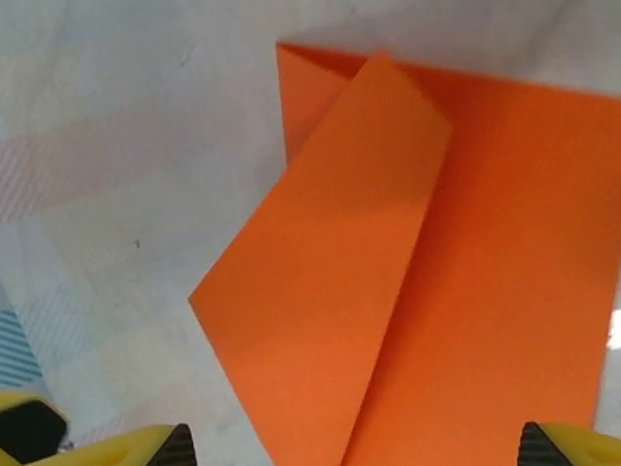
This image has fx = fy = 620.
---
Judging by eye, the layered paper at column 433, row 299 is 14.6 cm from the camera.
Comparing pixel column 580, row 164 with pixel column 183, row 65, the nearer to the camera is pixel column 580, row 164.
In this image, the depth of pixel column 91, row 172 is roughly 30.4 cm.
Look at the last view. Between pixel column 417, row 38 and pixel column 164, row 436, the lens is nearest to pixel column 164, row 436.
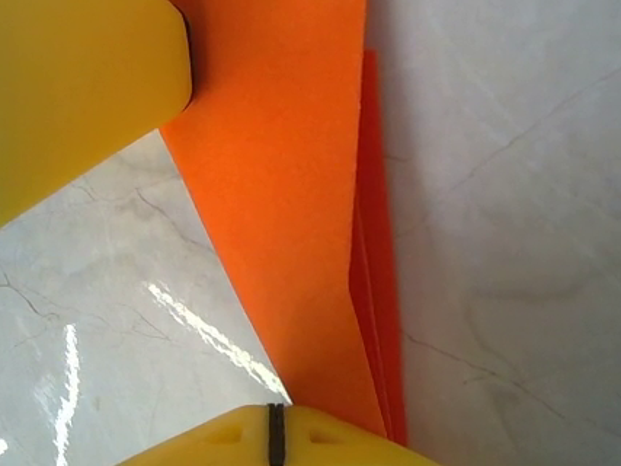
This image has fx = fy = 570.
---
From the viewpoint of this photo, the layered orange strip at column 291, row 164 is 7.9 cm away.
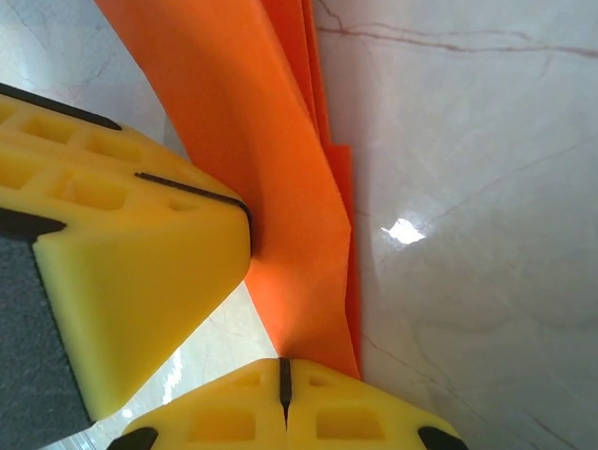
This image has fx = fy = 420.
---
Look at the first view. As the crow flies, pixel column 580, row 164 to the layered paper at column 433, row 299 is 5.3 cm.
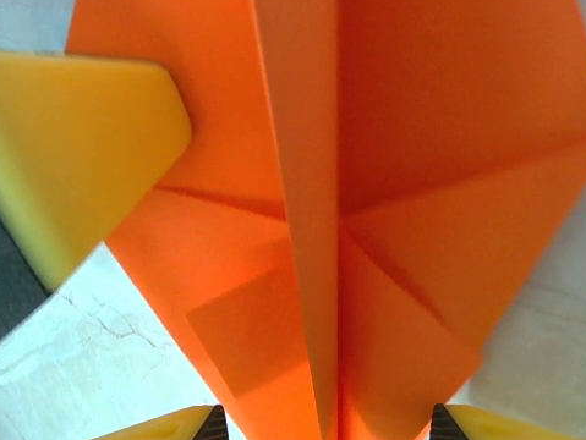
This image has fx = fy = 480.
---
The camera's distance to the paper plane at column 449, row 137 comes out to 8.1 cm.
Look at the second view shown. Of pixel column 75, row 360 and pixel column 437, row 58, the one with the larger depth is pixel column 75, row 360.
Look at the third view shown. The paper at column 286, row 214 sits 7.6 cm from the camera.
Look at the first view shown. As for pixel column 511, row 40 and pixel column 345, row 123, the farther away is pixel column 345, row 123.
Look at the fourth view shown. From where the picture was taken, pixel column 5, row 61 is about 6.7 cm away.
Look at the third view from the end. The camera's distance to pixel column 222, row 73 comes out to 8.0 cm.
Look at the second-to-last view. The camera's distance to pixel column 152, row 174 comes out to 7.4 cm.
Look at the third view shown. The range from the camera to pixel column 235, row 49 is 6.9 cm.
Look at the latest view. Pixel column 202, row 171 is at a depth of 9.9 cm.
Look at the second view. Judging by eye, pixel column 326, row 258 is 8.1 cm from the camera.
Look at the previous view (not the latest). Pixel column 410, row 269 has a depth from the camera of 6.8 cm.
